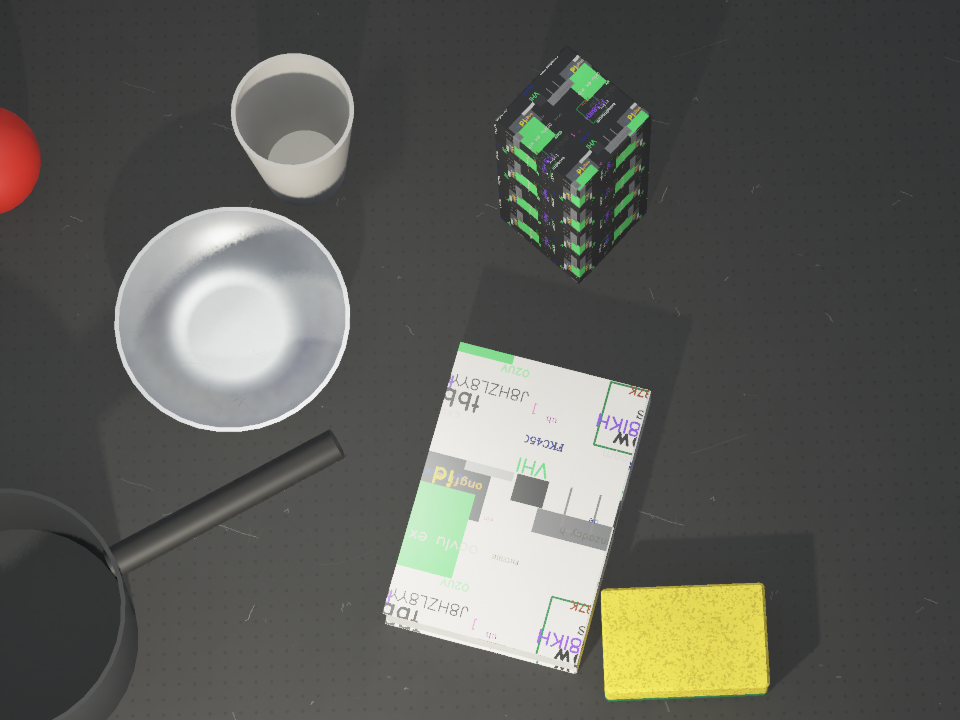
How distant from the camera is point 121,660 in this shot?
2437mm

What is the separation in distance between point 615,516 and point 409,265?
0.241 meters

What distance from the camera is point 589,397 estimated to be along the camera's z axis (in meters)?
2.516

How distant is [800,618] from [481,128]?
42.0 centimetres

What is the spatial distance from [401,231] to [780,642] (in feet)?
1.299

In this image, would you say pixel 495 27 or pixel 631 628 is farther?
pixel 495 27

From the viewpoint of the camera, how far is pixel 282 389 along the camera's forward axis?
2.547 m

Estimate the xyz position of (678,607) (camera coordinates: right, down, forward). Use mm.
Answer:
(134, 167, 2473)

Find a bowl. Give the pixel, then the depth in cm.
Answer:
[232,319], 256.9 cm

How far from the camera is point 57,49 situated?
2.634 metres

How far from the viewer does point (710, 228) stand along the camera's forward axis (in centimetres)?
258.3

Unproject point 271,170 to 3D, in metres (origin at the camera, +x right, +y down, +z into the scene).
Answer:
(-0.142, -0.130, 2.499)

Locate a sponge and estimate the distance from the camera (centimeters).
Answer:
(685,642), 246.6 centimeters

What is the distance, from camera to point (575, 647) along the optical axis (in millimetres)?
2466

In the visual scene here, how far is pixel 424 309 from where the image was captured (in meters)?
2.571

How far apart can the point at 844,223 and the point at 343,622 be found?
0.452 metres

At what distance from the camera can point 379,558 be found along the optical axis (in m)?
2.521
